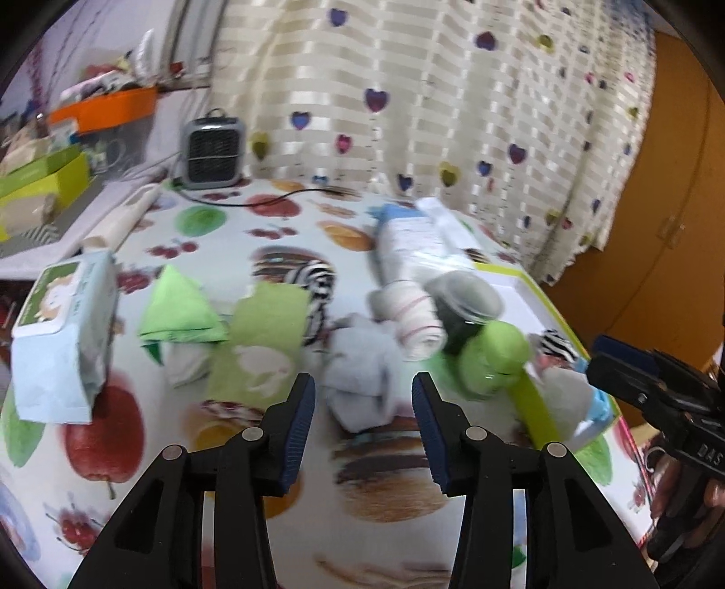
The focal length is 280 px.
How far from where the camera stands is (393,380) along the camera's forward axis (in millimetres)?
182

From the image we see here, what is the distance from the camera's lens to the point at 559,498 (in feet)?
0.144

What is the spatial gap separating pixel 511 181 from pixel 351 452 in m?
0.888

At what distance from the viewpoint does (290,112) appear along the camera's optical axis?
486 mm

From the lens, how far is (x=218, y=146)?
0.373 m

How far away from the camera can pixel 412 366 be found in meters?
0.248

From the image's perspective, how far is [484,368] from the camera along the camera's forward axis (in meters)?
0.212

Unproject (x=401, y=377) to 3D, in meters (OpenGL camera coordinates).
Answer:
(0.034, -0.060, -0.235)

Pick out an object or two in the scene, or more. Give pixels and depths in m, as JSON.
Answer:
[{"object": "green rolled towel", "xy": [259, 344], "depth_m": 0.178}, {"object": "crumpled grey sock", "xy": [363, 385], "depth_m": 0.179}, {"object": "folded green cloth", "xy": [179, 312], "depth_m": 0.186}]

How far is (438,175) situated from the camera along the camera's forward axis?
0.700m

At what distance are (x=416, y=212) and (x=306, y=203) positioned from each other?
0.209 m

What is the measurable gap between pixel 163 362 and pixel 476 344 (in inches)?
9.99

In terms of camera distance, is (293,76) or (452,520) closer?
(452,520)

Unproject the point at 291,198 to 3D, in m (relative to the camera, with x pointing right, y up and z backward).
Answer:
(-0.123, 0.192, -0.454)

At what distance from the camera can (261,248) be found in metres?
0.320

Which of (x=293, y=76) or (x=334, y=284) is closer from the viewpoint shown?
(x=334, y=284)

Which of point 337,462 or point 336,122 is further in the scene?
point 336,122

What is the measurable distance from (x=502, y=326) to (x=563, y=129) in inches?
33.97
